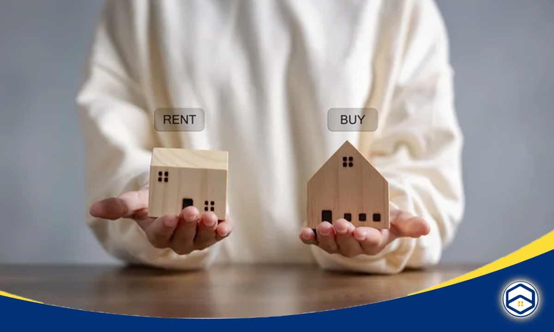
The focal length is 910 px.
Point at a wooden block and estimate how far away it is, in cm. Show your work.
Location: (348, 191)
Edges: (310, 179), (388, 204)
Size in the image = sqrt((388 - 310)^2 + (204 - 179)^2) = 82 px
Actual size ≈ 7.3 cm
Distance from the camera = focal length * actual size / size in the image = 910 * 7.3 / 82 = 81.0 cm
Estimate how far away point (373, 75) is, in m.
1.02
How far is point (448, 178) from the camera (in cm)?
105.0
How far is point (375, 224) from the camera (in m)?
0.81
